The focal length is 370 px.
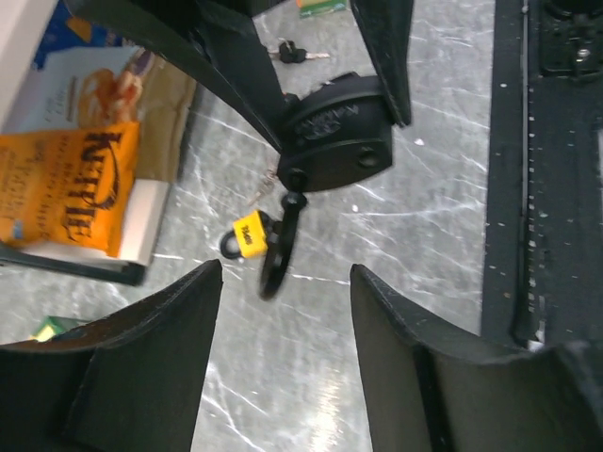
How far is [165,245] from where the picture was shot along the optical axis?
45.9cm

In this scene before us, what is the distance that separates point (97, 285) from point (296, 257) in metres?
0.26

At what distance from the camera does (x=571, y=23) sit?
16.13 inches

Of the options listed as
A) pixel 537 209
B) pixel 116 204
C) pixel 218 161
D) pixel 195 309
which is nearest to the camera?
pixel 195 309

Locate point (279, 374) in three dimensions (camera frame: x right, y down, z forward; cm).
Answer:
(-2.1, 14.8, 37.2)

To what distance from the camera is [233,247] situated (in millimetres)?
432

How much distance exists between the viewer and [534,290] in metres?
0.34

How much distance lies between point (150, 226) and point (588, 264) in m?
0.46

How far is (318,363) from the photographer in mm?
366

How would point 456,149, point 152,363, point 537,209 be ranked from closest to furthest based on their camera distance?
point 152,363 < point 537,209 < point 456,149

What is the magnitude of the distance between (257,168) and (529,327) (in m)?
0.34

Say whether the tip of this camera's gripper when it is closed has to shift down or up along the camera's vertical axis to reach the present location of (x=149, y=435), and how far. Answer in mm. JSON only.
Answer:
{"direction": "down", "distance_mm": 29}

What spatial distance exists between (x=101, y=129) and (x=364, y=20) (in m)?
0.43

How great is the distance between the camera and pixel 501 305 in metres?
0.35

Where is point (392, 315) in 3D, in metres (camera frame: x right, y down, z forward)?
(0.023, 0.022, 0.091)

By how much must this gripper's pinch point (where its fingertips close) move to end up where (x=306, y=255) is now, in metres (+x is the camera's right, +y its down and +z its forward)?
(0.013, 0.012, 0.259)

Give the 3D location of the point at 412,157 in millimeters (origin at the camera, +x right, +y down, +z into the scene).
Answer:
(126, -80, 415)

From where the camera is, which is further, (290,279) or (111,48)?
(111,48)

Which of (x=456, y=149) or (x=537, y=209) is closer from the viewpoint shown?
(x=537, y=209)

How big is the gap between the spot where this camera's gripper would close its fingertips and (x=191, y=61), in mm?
96

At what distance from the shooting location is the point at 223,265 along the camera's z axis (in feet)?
1.41

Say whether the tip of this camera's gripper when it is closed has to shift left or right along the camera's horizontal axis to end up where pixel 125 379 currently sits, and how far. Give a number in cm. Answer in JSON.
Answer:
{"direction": "left", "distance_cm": 2.7}

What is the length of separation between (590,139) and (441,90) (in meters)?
0.16

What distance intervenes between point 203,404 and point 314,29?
0.50 metres

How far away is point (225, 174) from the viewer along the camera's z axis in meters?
0.47

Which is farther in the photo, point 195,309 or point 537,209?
point 537,209

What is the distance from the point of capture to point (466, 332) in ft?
0.27
